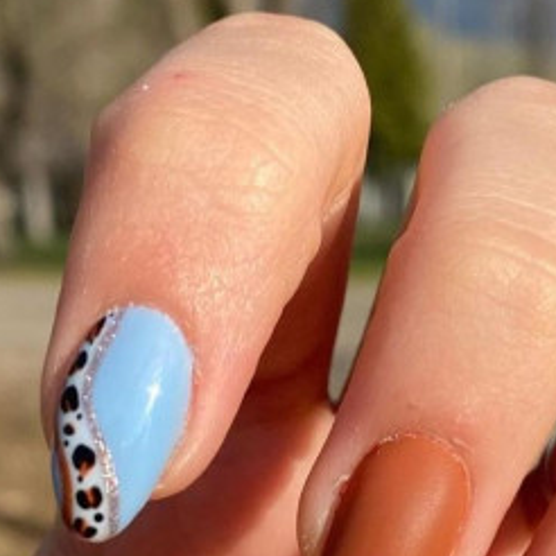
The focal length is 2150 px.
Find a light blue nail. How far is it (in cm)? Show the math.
Position in the image: (120, 419)
Endpoints: (87, 539), (150, 308)
Span in pixels = √((150 − 87)² + (539 − 308)²) = 239 px
Actual span ≈ 1.7 cm
Distance from the camera = focal length × actual span ÷ span in pixels = 2150 × 1.7 ÷ 239 = 15.3 cm
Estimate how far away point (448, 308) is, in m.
0.17
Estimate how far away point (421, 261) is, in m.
0.17
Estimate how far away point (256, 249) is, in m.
0.16
